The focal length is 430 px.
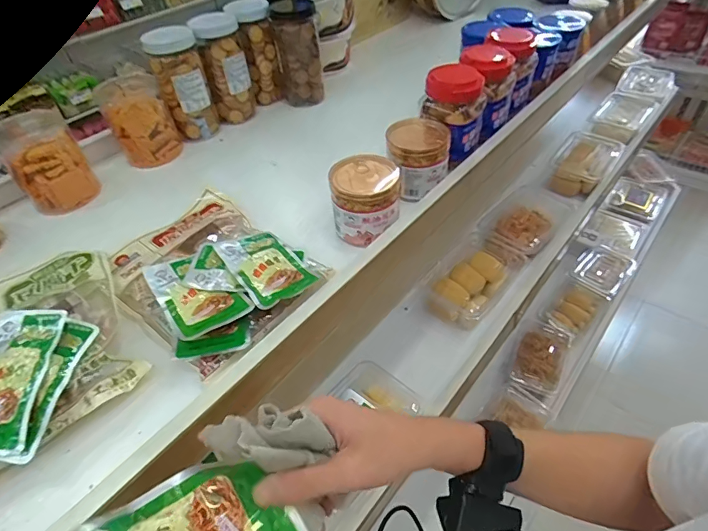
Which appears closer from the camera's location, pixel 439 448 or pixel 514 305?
pixel 439 448

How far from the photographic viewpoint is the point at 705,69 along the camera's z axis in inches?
77.86

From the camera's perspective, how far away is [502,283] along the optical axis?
888 mm

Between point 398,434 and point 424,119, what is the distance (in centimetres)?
53.8

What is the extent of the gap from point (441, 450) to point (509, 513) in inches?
3.57

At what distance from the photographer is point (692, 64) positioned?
2046 mm

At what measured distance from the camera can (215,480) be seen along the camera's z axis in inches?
11.48

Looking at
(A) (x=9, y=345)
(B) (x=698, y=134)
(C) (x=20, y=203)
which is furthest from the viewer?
(B) (x=698, y=134)

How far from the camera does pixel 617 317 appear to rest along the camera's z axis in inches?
74.22

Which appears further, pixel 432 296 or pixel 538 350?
pixel 538 350

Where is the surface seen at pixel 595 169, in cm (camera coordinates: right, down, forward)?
(64.5, -25.6, 116.1)

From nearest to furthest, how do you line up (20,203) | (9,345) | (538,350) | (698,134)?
(9,345) < (20,203) < (538,350) < (698,134)

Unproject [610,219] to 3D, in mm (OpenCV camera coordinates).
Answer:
(879, -157, 1485)

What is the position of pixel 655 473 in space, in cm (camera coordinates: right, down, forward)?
(23.9, 16.5, 34.3)

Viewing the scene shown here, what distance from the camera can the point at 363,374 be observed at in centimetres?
72.6

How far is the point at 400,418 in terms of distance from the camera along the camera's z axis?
1.163 feet

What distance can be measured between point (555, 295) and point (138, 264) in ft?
3.671

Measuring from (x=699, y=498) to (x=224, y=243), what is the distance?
0.540 meters

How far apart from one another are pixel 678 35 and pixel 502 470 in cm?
250.0

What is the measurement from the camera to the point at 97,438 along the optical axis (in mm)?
469

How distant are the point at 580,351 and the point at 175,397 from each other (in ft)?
3.781

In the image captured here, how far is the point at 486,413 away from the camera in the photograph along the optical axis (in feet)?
3.560

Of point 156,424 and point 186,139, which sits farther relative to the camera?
point 186,139
